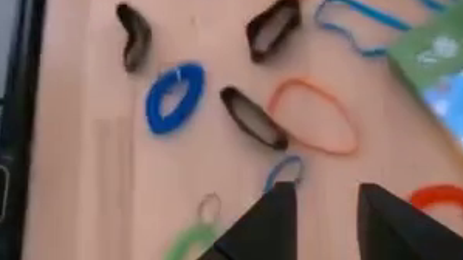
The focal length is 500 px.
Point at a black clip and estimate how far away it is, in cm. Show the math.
Location: (285, 5)
Endpoints: (249, 50), (298, 1)
Apparent size = sqrt((298 - 249)**2 + (50 - 1)**2) = 69 px
Physical size ~ 5.2 cm
Distance = focal length * physical size / apparent size = 500 * 5.2 / 69 = 37.7 cm
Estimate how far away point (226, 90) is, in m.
0.358
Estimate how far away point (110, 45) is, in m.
0.416
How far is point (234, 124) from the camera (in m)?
0.365
